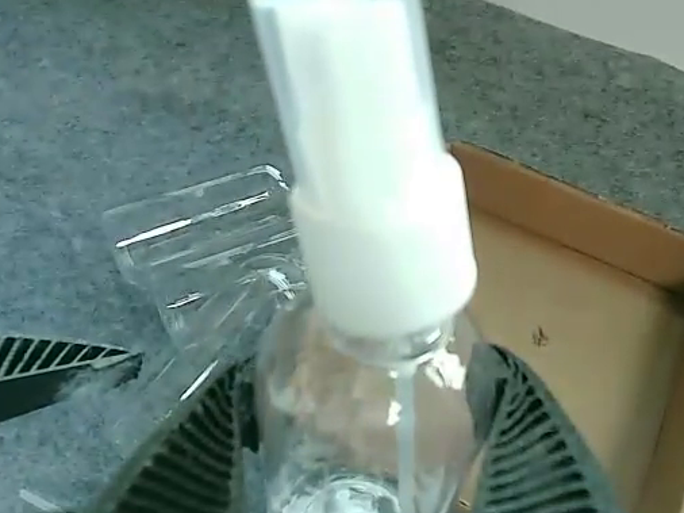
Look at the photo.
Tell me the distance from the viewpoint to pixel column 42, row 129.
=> 36.8 cm
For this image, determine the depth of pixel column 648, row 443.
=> 25.8 cm
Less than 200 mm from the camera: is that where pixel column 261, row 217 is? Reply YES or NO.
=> NO
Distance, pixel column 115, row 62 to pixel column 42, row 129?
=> 6.4 cm
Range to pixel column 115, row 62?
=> 39.6 cm
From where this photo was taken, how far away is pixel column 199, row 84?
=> 38.5 cm
